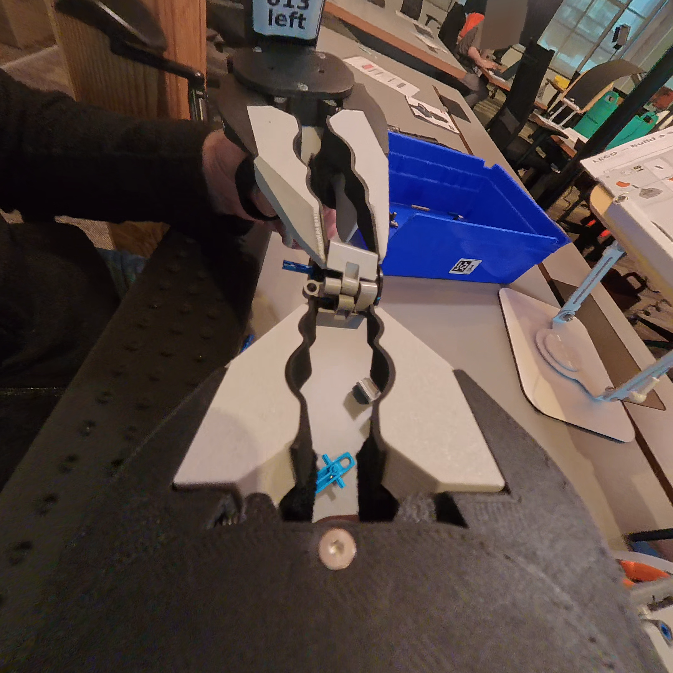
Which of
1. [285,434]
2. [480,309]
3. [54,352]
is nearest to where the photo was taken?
[285,434]

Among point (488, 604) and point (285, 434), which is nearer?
point (488, 604)

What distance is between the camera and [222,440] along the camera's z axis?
7.1 cm

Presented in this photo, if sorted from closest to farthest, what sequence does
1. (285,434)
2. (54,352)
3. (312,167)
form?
(285,434) → (312,167) → (54,352)

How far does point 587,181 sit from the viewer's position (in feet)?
6.532

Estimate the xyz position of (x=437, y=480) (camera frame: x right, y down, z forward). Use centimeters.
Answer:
(2.1, 3.0, 6.3)

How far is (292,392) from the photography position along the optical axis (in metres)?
0.084

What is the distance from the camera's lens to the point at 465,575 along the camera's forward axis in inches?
1.82

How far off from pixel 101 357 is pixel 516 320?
49.5 cm

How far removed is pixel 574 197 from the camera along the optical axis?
2.804m

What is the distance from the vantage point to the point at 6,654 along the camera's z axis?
138 millimetres

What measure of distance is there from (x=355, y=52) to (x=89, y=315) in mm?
1552

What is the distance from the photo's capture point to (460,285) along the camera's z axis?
1.533ft

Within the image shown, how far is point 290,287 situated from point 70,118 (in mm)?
225

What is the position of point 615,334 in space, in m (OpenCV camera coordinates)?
(0.494, -0.003, 0.538)

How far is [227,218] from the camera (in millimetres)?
295

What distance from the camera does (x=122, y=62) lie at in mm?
495

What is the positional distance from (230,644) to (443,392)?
66mm

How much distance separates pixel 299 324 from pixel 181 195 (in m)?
0.224

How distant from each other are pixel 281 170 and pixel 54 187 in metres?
0.251

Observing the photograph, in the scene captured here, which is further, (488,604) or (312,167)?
(312,167)

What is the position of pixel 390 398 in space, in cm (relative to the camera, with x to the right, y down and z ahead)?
(1.5, 1.7, 8.3)

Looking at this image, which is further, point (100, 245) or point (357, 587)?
point (100, 245)
